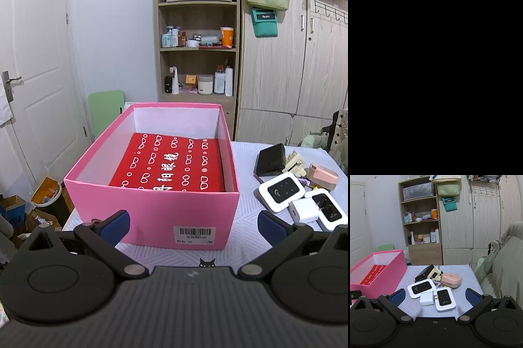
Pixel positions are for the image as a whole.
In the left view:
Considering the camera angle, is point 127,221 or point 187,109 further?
point 187,109

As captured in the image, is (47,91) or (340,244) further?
(47,91)

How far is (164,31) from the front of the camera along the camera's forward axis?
1.00m

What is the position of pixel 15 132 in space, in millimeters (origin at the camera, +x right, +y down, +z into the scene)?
(-952, -232, 898)

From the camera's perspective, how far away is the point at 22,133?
963mm

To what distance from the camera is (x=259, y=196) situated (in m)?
0.31

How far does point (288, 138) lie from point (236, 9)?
0.86 m

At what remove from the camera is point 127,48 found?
125.6 centimetres

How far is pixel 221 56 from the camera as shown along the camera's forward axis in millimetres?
1115

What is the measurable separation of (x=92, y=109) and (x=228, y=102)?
45.07 inches

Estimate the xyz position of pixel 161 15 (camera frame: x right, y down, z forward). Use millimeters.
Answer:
(-92, -933, 908)

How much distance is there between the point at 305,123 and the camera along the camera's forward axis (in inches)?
40.55

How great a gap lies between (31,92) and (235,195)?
4.468 feet

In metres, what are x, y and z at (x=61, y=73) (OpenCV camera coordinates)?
(-0.871, -0.748, 1.205)

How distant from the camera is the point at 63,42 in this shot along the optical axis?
111.2cm

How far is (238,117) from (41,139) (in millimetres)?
1304

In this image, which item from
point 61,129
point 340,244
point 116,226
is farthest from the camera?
point 61,129

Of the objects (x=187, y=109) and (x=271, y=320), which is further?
(x=187, y=109)

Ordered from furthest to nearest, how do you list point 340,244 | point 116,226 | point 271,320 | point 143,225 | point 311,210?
point 311,210, point 143,225, point 116,226, point 340,244, point 271,320

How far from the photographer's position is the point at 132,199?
0.20m

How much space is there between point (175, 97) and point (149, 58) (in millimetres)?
430

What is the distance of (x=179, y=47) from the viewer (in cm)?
98.6

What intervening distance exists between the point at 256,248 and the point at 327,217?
0.443 feet
